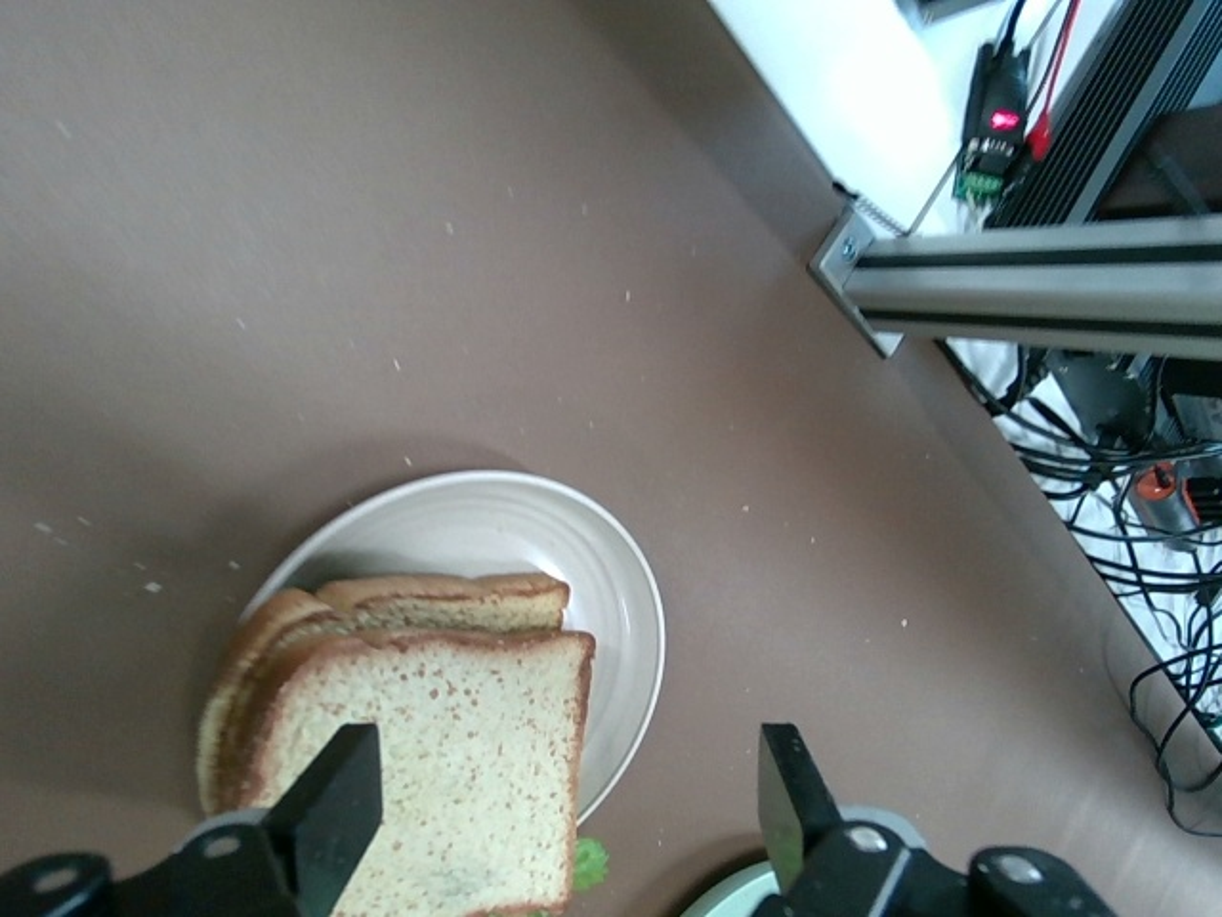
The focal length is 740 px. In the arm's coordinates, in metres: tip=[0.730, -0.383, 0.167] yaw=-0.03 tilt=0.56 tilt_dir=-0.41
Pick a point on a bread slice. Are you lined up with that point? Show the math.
Bread slice: at (520, 600)
Where the gripper would land: (391, 528)
Offset right in the image ≈ 0.051 m
Offset up in the image ≈ -0.043 m
Image right, in the arm's axes = (cos(yaw), sin(yaw)) = (cos(-0.03), sin(-0.03)) = (1.000, -0.030)
Image up, in the arm's axes = (-sin(yaw), cos(yaw)) = (0.030, 1.000)
Move = offset right * image right + offset up * image up = 0.051 * (1.000, -0.030) + (-0.043) * (0.030, 1.000) = (0.050, -0.045) m
Target = tip + move = (0.730, -0.383) + (0.050, -0.045) = (0.780, -0.428) m
Length of the move = sqrt(0.050^2 + (-0.045)^2) = 0.067 m
Lined up (within 0.02 m)? 0.067 >= 0.02, so no
